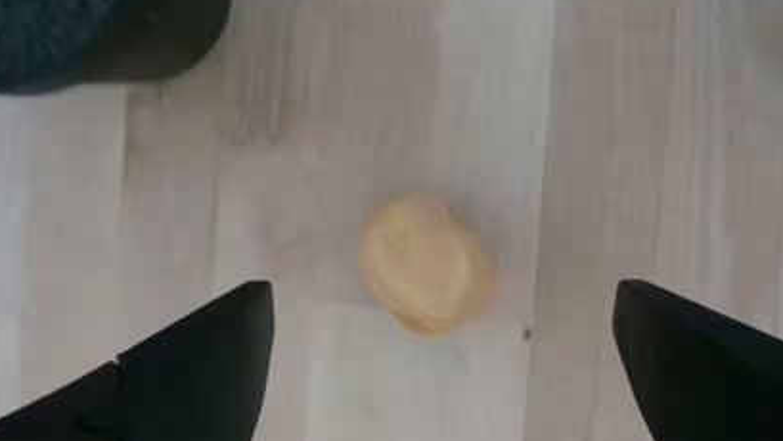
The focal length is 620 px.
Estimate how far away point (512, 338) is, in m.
0.253
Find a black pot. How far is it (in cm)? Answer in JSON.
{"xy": [156, 29], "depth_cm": 20.5}
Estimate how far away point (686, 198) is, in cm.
24.2
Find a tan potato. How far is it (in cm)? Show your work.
Location: (429, 273)
Edges: (375, 214), (474, 313)
Size in pixels = √((474 - 375)² + (313 - 214)²) = 140 px
Real size ≈ 5.2 cm
Distance from the camera = focal length · real size / size in pixels = 620 · 5.2 / 140 = 23.0 cm
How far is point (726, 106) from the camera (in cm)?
23.9
